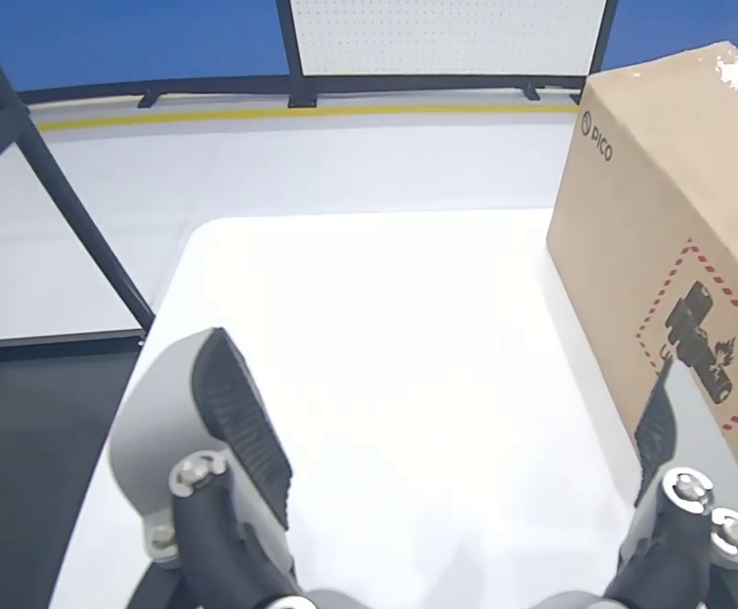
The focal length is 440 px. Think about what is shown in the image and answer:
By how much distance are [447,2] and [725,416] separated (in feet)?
7.737

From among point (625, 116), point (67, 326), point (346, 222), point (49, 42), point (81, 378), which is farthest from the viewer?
point (49, 42)

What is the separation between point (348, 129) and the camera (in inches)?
83.77

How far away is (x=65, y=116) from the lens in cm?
231.9

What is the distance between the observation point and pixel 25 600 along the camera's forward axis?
49.6 cm

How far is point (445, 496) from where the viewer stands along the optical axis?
284 millimetres

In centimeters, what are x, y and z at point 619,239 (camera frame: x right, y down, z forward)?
(18.2, -4.9, 29.8)

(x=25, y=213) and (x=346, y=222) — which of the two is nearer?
(x=346, y=222)

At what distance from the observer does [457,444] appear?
12.18 inches

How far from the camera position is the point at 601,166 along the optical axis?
1.023 ft

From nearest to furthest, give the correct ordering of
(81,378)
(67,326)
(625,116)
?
(625,116) < (81,378) < (67,326)

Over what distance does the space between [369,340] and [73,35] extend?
2.477 metres

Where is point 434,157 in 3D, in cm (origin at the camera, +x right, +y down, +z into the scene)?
(28.6, -64.4, 193.4)

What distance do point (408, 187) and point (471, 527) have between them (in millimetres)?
1630

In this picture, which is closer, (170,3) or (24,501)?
(24,501)

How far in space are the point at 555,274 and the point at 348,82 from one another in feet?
7.195

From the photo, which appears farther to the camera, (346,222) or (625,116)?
(346,222)

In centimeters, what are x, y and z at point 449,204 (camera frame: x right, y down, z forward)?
(31.2, -38.7, 168.7)

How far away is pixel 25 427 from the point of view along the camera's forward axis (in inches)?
25.50

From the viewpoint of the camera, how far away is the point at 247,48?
7.143ft

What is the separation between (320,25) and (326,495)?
91.26 inches

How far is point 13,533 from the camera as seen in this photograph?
54.8 cm

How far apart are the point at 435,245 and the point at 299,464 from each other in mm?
261
